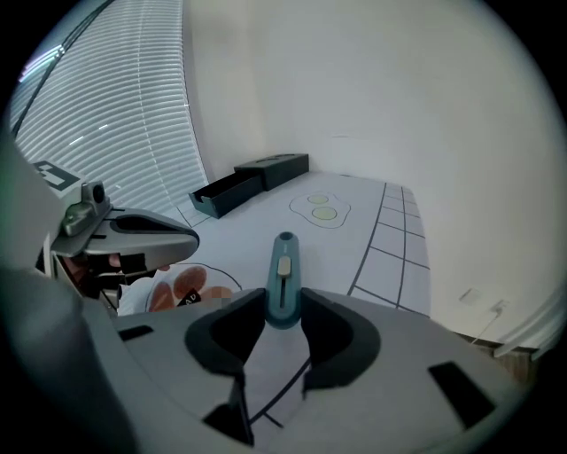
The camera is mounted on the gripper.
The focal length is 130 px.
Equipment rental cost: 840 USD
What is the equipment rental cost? 840 USD
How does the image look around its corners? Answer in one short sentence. The corners are dark, with a rounded black vignette around the view.
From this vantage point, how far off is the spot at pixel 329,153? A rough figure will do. 41 centimetres
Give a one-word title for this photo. Gripper
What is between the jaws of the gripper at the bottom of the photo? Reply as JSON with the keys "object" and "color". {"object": "utility knife", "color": "teal"}
